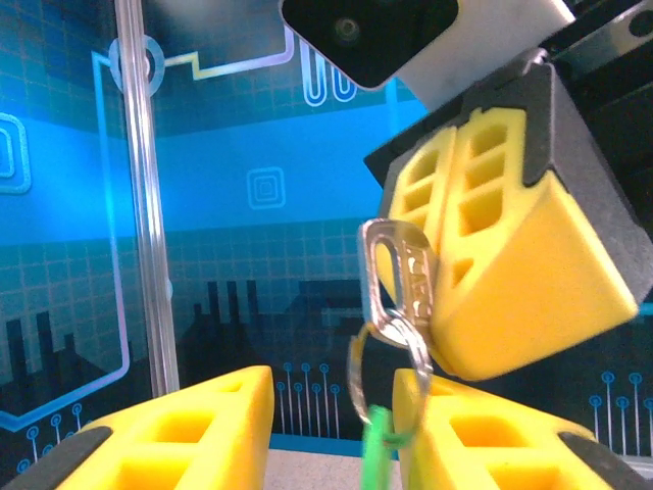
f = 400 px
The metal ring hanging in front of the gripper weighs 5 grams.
depth of the surface at [570, 30]
Give it in meters. Leave out the unit.
Answer: 0.110
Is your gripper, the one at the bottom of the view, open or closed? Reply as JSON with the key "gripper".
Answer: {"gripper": "open"}
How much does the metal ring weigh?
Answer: 5 grams
From this vantage point, how far off is the silver key at pixel [400, 281], in meters? Leave out the unit.
Answer: 0.077
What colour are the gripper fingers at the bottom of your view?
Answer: The gripper fingers are yellow.
Depth of the surface at [49, 59] from the viewer, in meters? Leave out the unit.
Answer: 0.640
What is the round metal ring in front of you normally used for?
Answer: Holding keys together
Give me the difference in range between the surface at [171, 52] and the surface at [523, 65], the first being farther. Give it in meters. Leave out the unit.
Answer: 0.673
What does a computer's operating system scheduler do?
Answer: It decides which tasks get to run on the processor and when.
